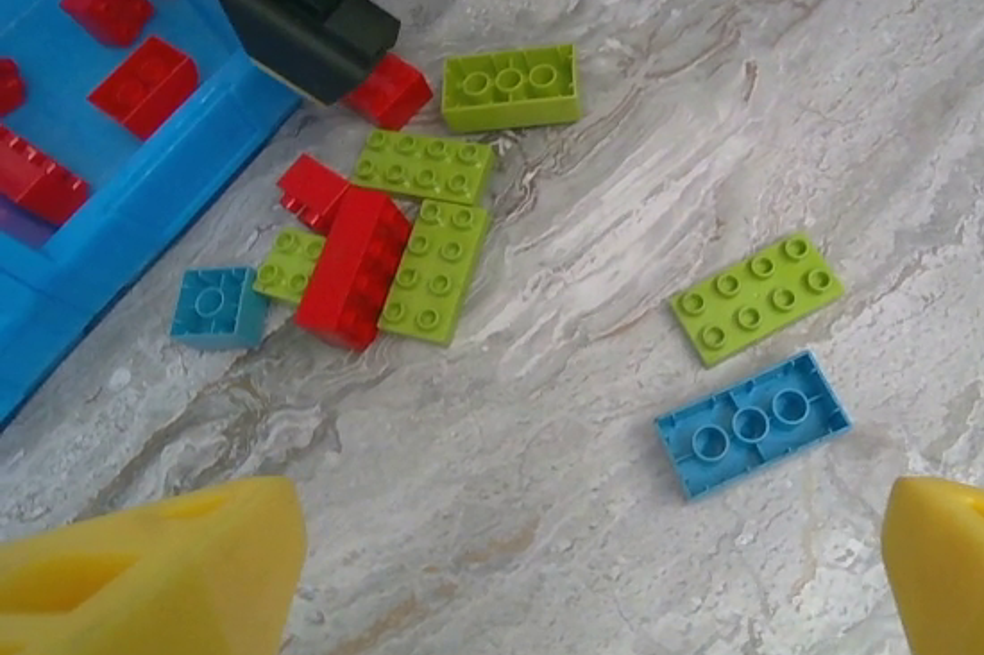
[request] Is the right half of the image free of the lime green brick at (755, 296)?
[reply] No
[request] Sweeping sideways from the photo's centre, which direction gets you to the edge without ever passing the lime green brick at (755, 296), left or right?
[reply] Left
